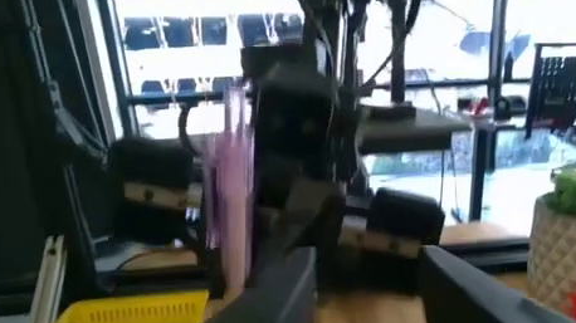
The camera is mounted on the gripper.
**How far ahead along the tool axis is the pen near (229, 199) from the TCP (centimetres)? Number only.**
9.6

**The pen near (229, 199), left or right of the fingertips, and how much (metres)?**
left 0.063

